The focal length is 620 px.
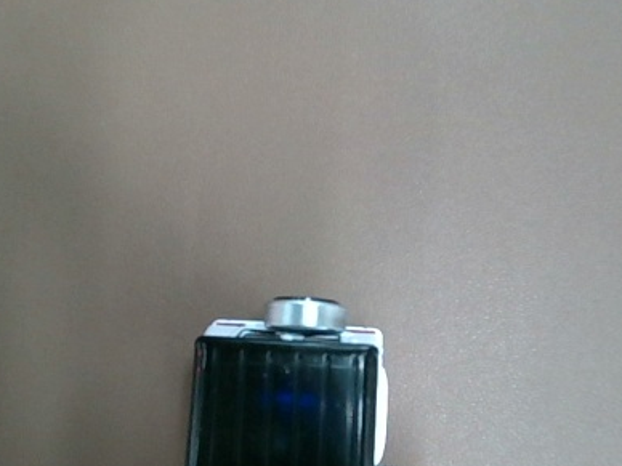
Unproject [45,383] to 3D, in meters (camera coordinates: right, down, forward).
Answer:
(-0.081, 0.046, 0.187)

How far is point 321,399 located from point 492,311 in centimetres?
7.8

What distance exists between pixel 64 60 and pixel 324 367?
142 mm

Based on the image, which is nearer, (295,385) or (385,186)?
(295,385)

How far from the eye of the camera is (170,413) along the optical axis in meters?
0.185

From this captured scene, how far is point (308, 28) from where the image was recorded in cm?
21.1

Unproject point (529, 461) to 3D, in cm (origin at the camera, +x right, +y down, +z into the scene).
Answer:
(6.5, 6.9, 18.1)

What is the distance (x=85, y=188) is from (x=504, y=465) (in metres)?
0.155

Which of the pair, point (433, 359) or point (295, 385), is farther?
point (433, 359)

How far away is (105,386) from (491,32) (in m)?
0.169

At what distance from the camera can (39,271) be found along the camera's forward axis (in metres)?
0.194

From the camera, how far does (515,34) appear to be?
20.9 centimetres

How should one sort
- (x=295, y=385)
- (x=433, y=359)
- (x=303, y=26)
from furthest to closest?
(x=303, y=26) > (x=433, y=359) > (x=295, y=385)

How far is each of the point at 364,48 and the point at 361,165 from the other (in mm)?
40

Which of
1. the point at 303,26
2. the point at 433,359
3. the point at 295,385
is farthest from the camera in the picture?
the point at 303,26

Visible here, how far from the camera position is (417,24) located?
0.691 ft

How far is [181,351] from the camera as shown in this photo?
0.189 m

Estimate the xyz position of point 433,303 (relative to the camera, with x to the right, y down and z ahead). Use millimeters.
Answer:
(38, 22, 191)

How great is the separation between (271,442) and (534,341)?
9.6cm

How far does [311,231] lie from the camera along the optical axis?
196mm

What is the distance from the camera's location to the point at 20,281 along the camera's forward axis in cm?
19.4

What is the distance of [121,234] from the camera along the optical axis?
0.645 ft

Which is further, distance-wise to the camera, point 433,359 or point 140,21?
point 140,21
